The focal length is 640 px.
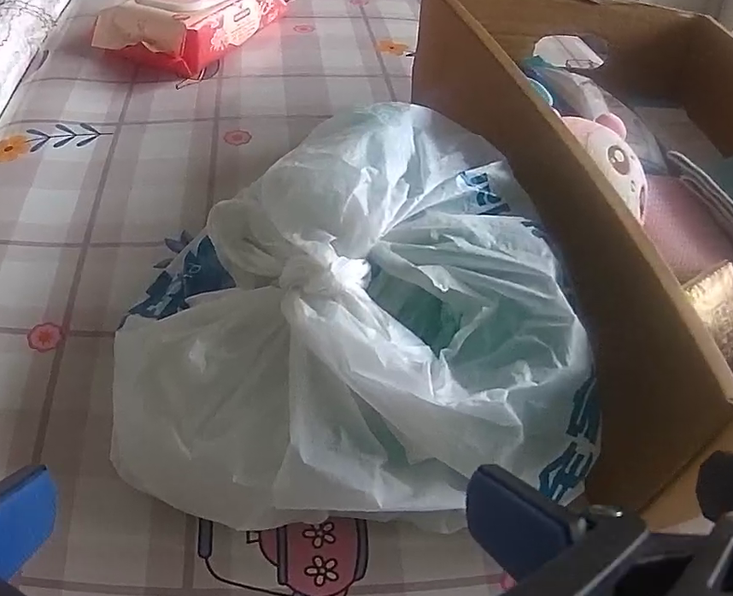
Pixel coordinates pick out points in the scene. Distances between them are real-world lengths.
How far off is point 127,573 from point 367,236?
0.181 meters

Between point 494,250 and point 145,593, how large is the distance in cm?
20.9

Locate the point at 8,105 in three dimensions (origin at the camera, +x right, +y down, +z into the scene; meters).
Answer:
(-0.297, -0.169, 0.464)

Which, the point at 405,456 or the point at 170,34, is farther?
the point at 170,34

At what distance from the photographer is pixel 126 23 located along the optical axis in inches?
20.41

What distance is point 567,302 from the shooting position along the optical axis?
0.881ft

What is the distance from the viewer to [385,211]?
0.264 meters

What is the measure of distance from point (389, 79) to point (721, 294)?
1.100 ft

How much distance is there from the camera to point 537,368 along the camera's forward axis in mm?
237

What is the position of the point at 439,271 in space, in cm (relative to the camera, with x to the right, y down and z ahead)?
(2.9, -1.1, 25.6)

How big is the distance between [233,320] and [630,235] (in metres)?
0.173

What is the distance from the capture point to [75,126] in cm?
46.2

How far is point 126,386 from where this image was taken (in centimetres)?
26.4

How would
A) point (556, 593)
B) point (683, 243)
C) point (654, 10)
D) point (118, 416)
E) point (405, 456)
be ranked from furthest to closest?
point (654, 10) → point (683, 243) → point (118, 416) → point (405, 456) → point (556, 593)

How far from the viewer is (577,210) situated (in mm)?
295

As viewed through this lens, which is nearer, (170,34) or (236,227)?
(236,227)

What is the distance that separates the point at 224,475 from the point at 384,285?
0.098m

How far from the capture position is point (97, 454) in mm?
286

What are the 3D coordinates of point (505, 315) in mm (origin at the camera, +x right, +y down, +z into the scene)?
(55, 7, 249)

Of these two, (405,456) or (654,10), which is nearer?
(405,456)

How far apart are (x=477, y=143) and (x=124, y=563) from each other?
27.2 cm

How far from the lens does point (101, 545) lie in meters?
0.256

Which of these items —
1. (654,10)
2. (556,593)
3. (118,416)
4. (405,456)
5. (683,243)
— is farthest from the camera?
(654,10)
